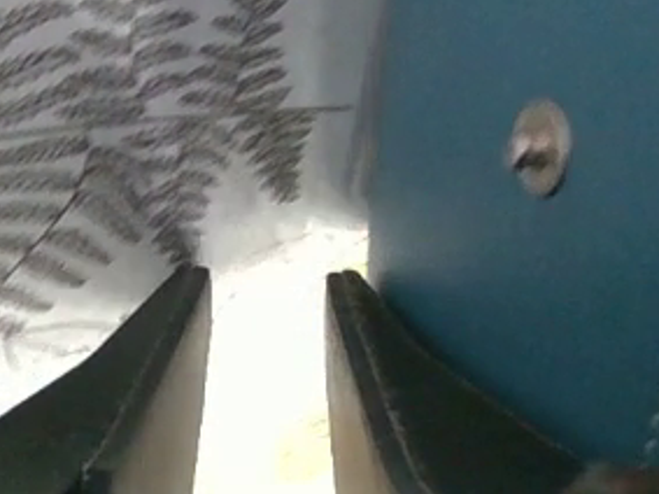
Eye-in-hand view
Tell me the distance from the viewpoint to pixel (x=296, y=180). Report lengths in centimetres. Maybe 15.0 cm.
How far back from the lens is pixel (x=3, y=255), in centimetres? About 12.9 cm from the camera.
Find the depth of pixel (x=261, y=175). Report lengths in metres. About 0.146 m.
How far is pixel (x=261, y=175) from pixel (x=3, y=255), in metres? roughly 0.038 m
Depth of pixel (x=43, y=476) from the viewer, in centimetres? It's about 7.5 cm away.
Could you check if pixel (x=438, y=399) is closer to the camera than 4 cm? nope
